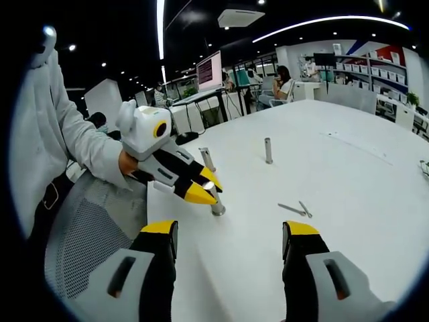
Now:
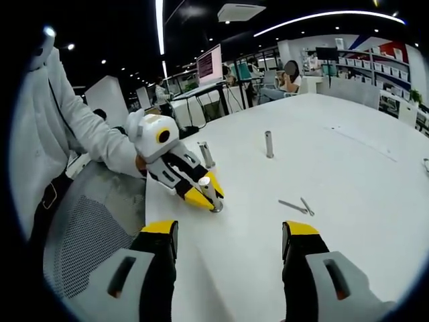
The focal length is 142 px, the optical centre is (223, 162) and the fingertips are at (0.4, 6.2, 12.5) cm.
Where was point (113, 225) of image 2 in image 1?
[113, 228]
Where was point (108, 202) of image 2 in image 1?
[108, 206]
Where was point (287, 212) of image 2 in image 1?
[285, 214]
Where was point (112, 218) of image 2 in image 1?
[111, 221]
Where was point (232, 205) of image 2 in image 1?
[232, 208]
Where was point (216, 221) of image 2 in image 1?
[215, 223]
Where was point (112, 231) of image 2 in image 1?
[112, 233]
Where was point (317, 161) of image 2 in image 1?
[314, 166]
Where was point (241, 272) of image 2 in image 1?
[242, 273]
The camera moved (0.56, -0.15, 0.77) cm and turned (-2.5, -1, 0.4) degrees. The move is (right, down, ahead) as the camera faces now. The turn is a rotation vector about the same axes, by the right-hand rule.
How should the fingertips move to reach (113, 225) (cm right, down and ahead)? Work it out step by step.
Match in image 1: (113, 228)
Lens distortion: too large to triangulate
Depth ≈ 19.4 cm
Right of the camera ≈ -21.4 cm
Down from the camera ≈ 12.3 cm
Offset = (right, down, depth) − fingertips = (-21.4, 12.3, 19.4) − (0.4, 6.2, 12.5) = (-21.8, 6.1, 6.9) cm
Is that point where the fingertips would close? no
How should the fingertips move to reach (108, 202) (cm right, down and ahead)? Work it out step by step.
Match in image 1: (108, 206)
Lens distortion: too large to triangulate
Depth ≈ 22.1 cm
Right of the camera ≈ -24.5 cm
Down from the camera ≈ 8.8 cm
Offset = (right, down, depth) − fingertips = (-24.5, 8.8, 22.1) − (0.4, 6.2, 12.5) = (-24.9, 2.6, 9.6) cm
Is that point where the fingertips would close? no
